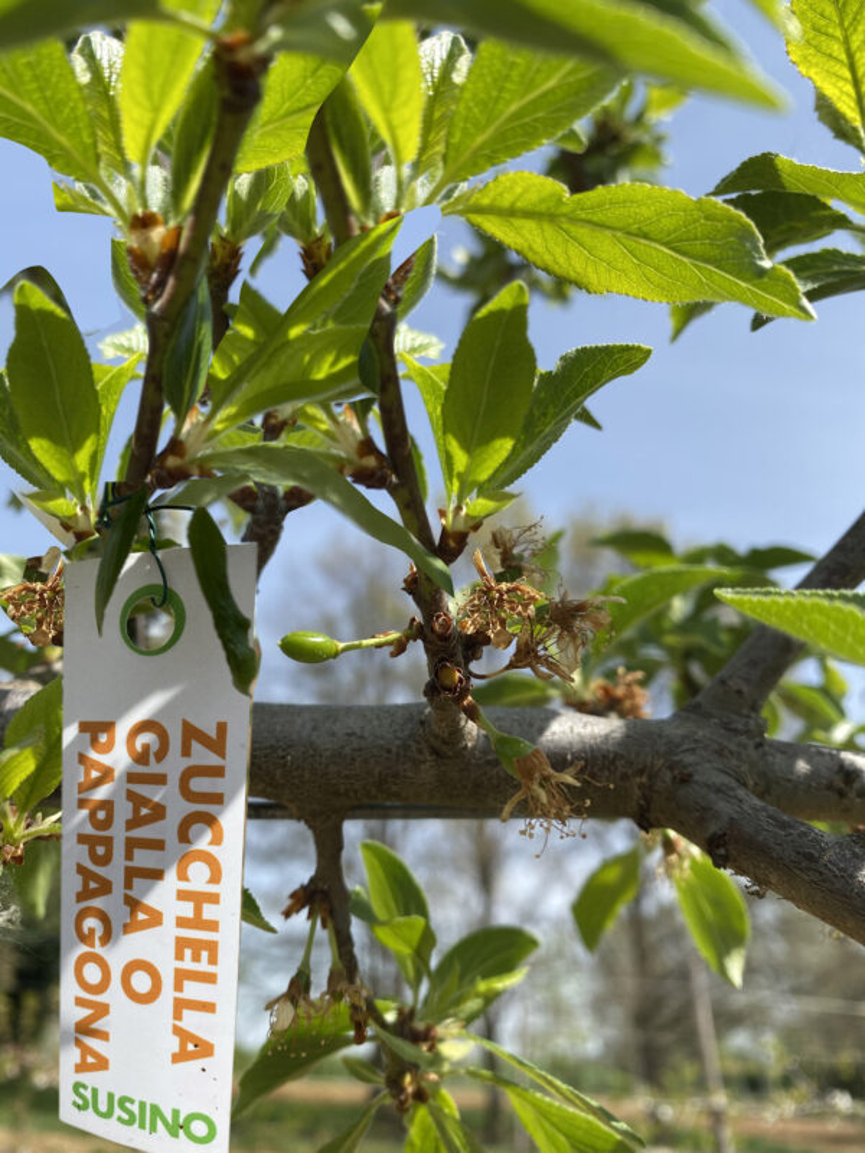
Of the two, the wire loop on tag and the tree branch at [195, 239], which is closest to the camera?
The tree branch.
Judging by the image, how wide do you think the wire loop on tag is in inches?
Approximately 0.7 inches.
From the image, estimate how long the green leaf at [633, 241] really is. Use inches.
Approximately 2.5 inches.
